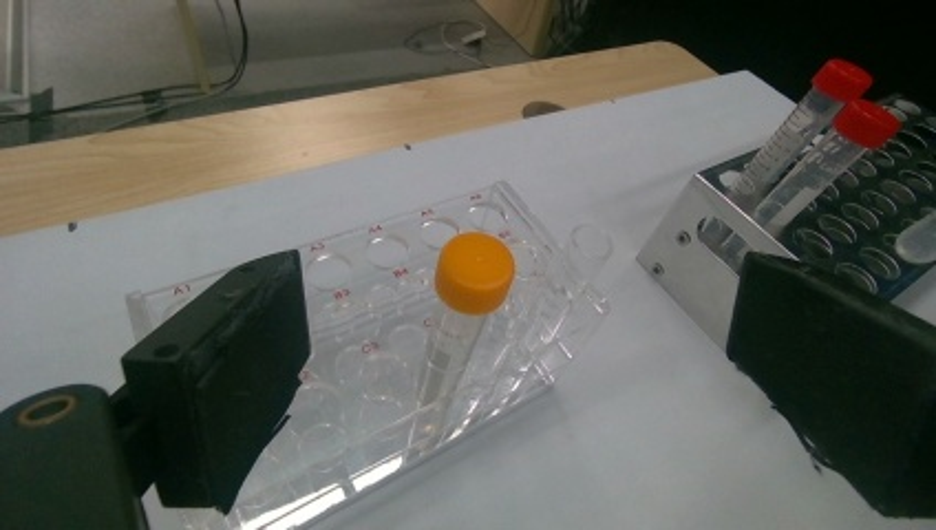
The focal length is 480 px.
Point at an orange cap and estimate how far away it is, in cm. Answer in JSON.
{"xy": [475, 259], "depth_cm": 12.7}
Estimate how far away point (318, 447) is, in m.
0.144
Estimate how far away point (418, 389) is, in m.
0.161
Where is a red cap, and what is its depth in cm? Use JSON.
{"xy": [839, 80], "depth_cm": 21.7}
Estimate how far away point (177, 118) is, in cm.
134.6
